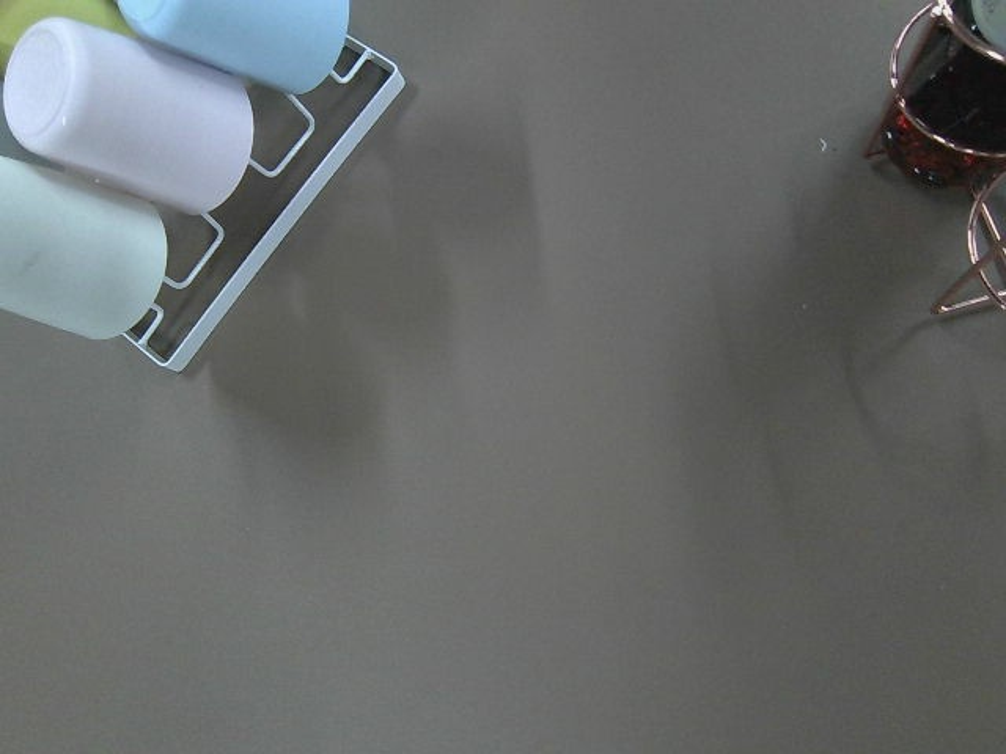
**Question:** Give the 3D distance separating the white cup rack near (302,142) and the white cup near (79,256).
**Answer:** 17.2 cm.

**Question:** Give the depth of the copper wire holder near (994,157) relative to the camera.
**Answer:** 33.5 cm.

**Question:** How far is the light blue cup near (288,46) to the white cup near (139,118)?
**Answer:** 7.7 cm.

